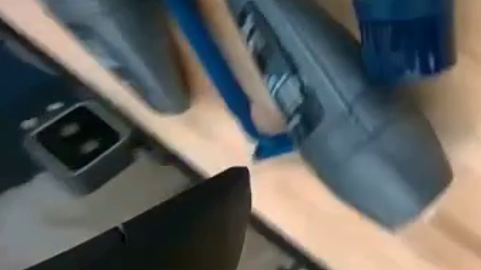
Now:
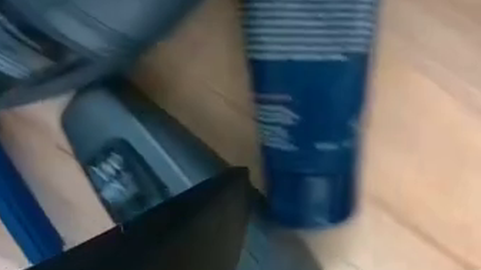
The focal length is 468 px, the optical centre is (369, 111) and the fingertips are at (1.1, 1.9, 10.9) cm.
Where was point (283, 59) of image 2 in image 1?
out of view
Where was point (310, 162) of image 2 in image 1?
[387, 9]
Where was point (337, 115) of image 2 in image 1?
out of view
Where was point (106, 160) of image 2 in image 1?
[245, 21]
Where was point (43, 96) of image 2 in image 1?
out of view
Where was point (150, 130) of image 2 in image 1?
out of view
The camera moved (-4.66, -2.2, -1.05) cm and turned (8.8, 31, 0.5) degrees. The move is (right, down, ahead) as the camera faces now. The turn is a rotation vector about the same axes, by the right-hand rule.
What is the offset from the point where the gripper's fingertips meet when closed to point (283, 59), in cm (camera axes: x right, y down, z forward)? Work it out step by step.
Match in image 1: out of view, so can't triangulate
Depth ≈ 12.1 cm
Right of the camera = (x - centre x) * depth / focal length = (283 - 369) * 12.1 / 468 = -2.2 cm
Down from the camera = (y - centre y) * depth / focal length = (59 - 111) * 12.1 / 468 = -1.3 cm
Offset = (right, down, depth) - fingertips = (-2.2, -1.3, 12.1) - (1.1, 1.9, 10.9) = (-3.3, -3.2, 1.2) cm
Is that point where the fingertips would close? no
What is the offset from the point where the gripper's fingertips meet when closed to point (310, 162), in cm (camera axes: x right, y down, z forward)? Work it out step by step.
Match in image 1: (387, 9)
Lens distortion: small
Without the rotation = (387, 9) rotated by (-8.8, -31, -0.5) degrees = (113, 76)
Shift in x = 113 - 310 = -197 px
Pixels from centre = 113 - 369 = -256 px
Depth = (focal length * move right - pixels from centre * move ahead) / shift = (468 * (-4.66) - (-256) * (-1.05)) / (-197) = (-2180.88 - 268.8) / (-197) = -2449.68 / (-197) = 12.4 cm
Right of the camera = (x - centre x) * depth / focal length = (310 - 369) * 12.4 / 468 = -1.6 cm
Down from the camera = (y - centre y) * depth / focal length = (162 - 111) * 12.4 / 468 = 1.4 cm
Offset = (right, down, depth) - fingertips = (-1.6, 1.4, 12.4) - (1.1, 1.9, 10.9) = (-2.7, -0.5, 1.5) cm
Is that point where the fingertips would close? no
